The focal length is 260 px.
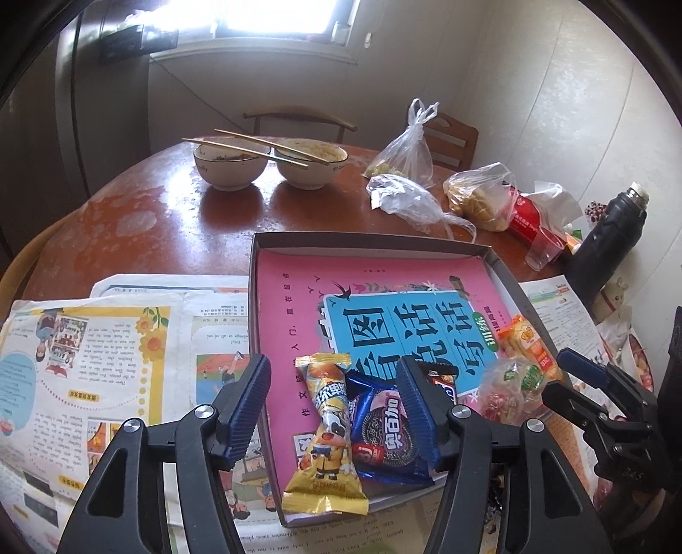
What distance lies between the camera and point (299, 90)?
2.965 feet

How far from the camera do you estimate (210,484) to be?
4.5 cm

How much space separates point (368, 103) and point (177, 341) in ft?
4.210

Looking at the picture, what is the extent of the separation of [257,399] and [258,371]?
12 millimetres

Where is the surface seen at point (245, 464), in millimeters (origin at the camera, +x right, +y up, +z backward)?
(-59, -112, -137)

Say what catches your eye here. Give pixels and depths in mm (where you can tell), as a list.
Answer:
- yellow candy wrapper (326, 431): 118 mm
- shallow grey box (255, 273)
- blue Oreo pack (386, 431): 144 mm
- round wooden table (140, 213): 272 mm
- dark flask (609, 239)

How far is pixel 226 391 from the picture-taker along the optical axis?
0.087m

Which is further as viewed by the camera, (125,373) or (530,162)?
(530,162)

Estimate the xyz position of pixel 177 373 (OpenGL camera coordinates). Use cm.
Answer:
(-11.9, -6.1, -16.5)

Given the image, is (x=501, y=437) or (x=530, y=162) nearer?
(x=501, y=437)

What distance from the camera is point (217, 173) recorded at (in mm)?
296

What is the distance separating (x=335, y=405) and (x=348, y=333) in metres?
0.084

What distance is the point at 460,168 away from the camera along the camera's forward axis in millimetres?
1124

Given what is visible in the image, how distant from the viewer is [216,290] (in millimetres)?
224

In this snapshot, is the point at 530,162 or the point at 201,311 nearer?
the point at 201,311

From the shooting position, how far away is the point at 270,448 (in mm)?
133

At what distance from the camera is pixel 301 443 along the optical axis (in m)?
0.148

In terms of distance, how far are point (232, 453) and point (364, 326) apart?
0.168m
